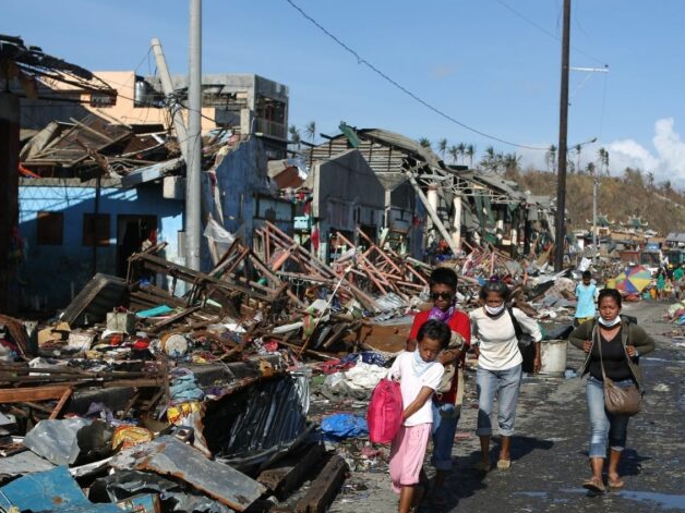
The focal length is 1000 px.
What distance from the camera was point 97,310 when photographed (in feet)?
59.7

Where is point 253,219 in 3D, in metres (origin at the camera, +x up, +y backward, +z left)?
(0.99, -26.56, 2.36)

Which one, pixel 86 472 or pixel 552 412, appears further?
pixel 552 412

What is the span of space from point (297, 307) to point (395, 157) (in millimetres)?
25575

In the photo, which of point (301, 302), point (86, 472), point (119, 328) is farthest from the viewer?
point (301, 302)

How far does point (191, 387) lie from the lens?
12.0 metres

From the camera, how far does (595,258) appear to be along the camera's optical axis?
5990 centimetres

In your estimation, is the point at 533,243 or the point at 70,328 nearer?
the point at 70,328

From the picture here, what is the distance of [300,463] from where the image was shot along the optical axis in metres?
8.52

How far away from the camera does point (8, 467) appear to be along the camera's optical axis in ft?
26.3

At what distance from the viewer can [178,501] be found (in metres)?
7.04

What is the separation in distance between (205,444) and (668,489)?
3.96m

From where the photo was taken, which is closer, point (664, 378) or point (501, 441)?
point (501, 441)

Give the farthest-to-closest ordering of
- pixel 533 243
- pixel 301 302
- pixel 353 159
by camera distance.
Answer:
pixel 533 243 > pixel 353 159 > pixel 301 302

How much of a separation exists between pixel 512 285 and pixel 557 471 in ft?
76.9

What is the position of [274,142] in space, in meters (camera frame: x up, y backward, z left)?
(4.89, -42.65, 2.91)

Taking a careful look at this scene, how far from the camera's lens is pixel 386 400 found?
23.1 feet

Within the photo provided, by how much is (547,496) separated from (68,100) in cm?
1533

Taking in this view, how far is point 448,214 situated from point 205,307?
31431 millimetres

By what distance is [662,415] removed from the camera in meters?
13.0

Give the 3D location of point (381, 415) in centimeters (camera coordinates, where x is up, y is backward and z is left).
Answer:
(-111, -702, -27)

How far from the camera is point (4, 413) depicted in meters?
9.94

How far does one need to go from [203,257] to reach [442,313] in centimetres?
1505
